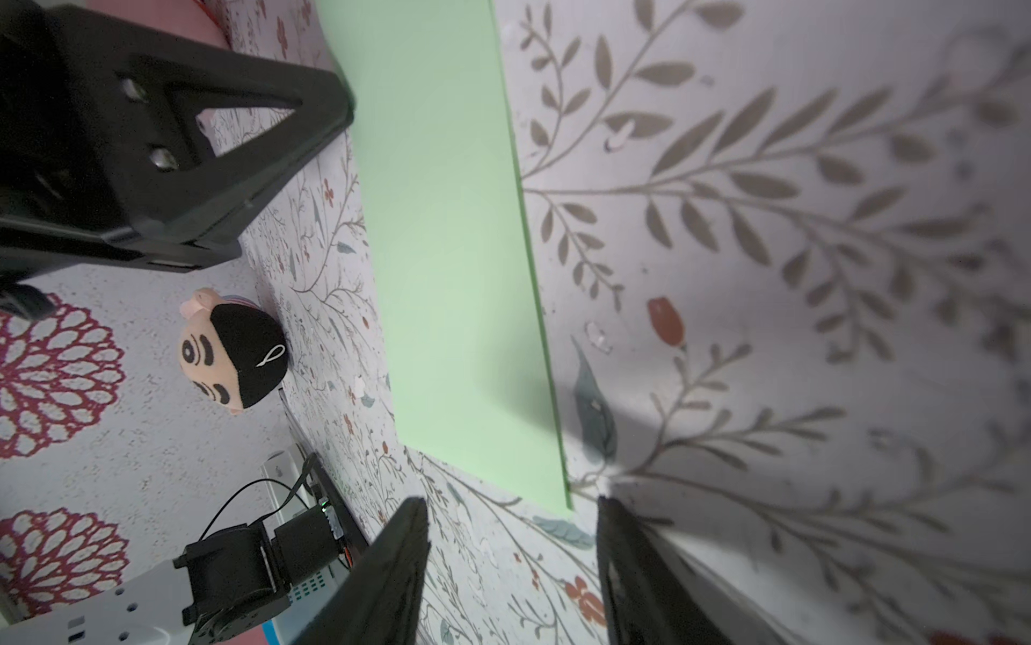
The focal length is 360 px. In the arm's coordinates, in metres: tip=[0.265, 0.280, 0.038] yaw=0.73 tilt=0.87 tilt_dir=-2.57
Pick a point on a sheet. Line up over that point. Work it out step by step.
Sheet: pixel (446, 251)
Where the gripper would land: (563, 477)
Error right in the image ≈ -0.053 m
Error up in the image ≈ 0.056 m
Image right, in the arm's axes = (cos(yaw), sin(yaw)) = (cos(0.73), sin(0.73)) = (0.745, 0.667)
Image up, in the arm's axes = (-sin(yaw), cos(yaw)) = (-0.667, 0.745)
Move = error right * image right + error up * image up = -0.053 * (0.745, 0.667) + 0.056 * (-0.667, 0.745) = (-0.077, 0.006) m
Goal = tip + move = (0.265, 0.280) + (-0.077, 0.006) = (0.188, 0.286) m
Length of the move = sqrt((-0.077)^2 + 0.006^2) = 0.077 m
Lined up to begin with (within 0.02 m)? 0.077 >= 0.02, so no
